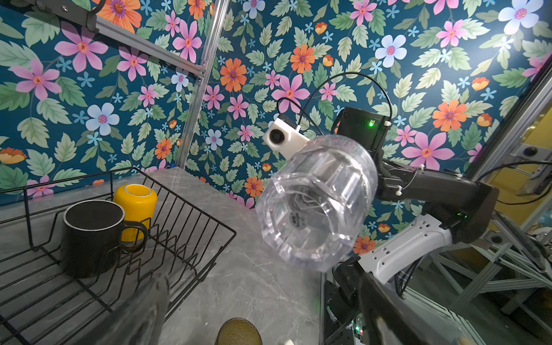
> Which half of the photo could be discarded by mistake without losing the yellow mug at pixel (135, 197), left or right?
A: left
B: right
B
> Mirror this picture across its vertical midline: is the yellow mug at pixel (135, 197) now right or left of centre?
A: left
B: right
B
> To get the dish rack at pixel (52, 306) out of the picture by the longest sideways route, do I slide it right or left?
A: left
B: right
B
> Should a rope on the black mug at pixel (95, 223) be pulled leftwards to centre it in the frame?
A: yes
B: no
B
